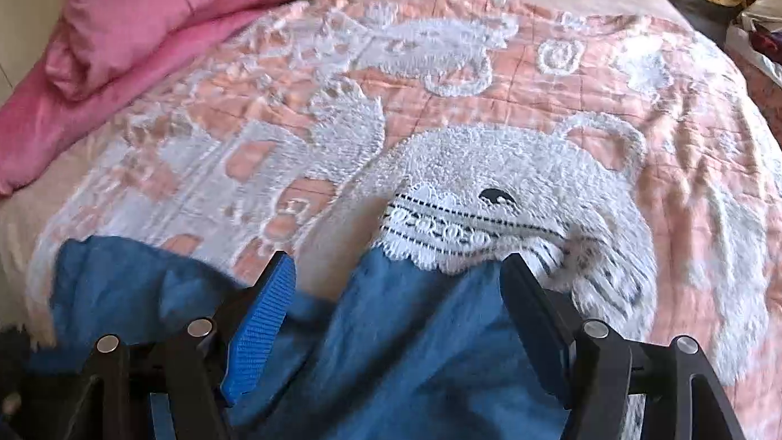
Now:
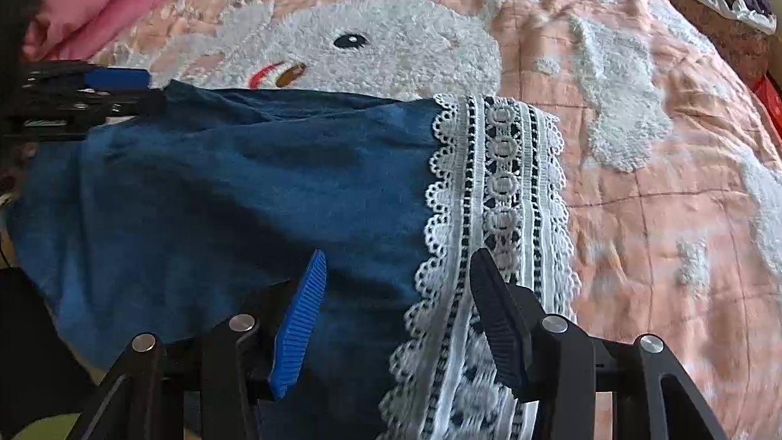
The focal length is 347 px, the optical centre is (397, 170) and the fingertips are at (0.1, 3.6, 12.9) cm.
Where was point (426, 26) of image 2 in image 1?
[578, 190]
